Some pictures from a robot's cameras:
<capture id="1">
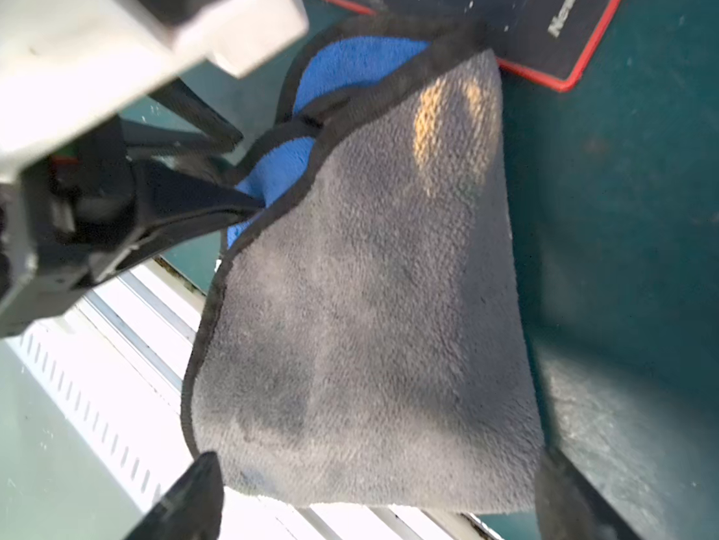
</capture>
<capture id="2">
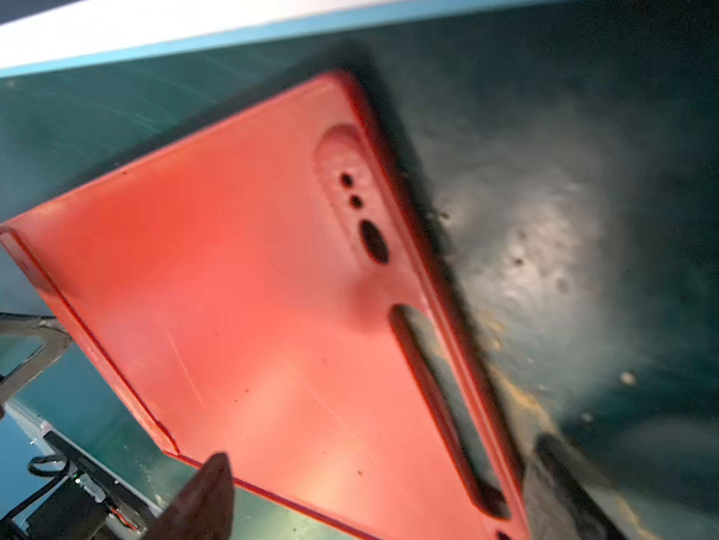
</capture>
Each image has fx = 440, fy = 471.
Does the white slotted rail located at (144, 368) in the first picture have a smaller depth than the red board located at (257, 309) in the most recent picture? No
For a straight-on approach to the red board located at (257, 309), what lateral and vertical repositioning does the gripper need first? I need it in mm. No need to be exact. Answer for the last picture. 30 mm left and 22 mm up
